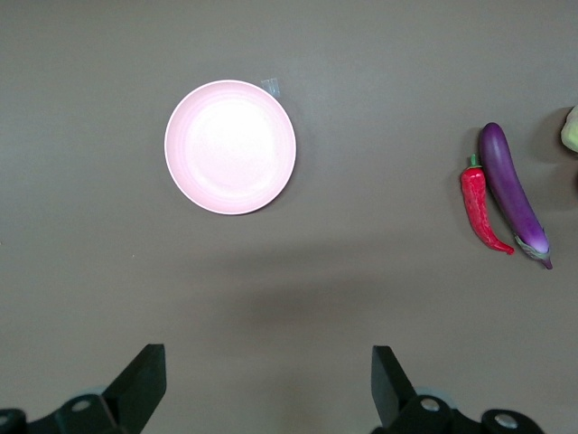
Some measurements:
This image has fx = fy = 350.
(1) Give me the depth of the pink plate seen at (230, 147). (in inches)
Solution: ~21.1 inches
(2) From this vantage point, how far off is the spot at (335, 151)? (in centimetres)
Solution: ~54.3 centimetres
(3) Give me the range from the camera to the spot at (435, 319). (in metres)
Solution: ~0.582 metres
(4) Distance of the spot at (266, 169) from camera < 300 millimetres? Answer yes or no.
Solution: no
